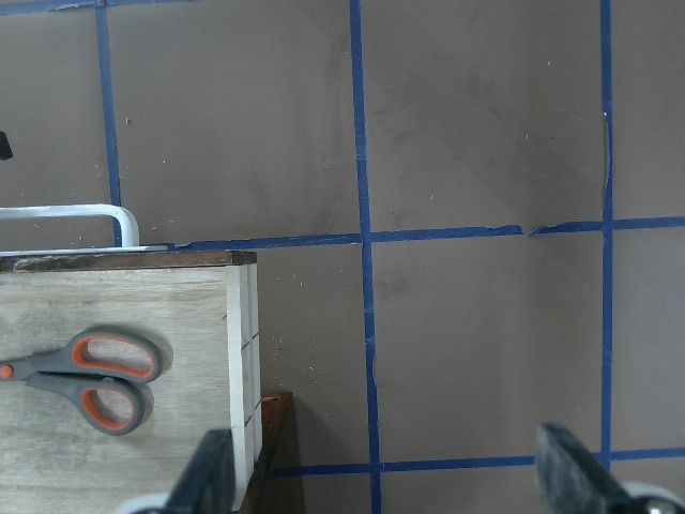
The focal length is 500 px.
[request] Which one is deeper in the image, the spot at pixel (82, 404) or the spot at pixel (392, 69)?
[reply] The spot at pixel (392, 69), it's more distant.
[request] Quick one: depth of the spot at pixel (413, 312)?
[reply] Around 49.9 centimeters.
[request] What's the camera's distance to the spot at pixel (181, 38)?
[reply] The depth is 47.5 centimeters.
[request] So how far away from us is the spot at pixel (331, 115) in this picture?
[reply] 48.1 centimeters, roughly.
[request] How far apart are the spot at pixel (392, 69) and the spot at pixel (181, 38) in real space, point to point?
[reply] It's about 20.4 centimeters.
